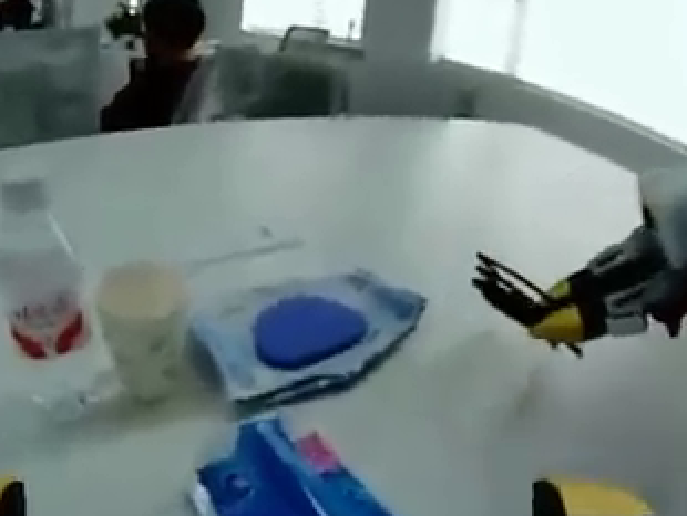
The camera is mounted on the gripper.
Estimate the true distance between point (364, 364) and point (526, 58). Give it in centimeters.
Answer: About 265.4 cm.
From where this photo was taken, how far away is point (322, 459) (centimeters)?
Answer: About 28.9 cm.
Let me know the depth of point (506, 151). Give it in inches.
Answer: About 46.1 in.
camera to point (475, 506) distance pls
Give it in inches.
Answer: About 11.1 in.
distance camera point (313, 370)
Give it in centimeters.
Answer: About 37.1 cm.
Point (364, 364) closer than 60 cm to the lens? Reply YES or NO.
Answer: YES.
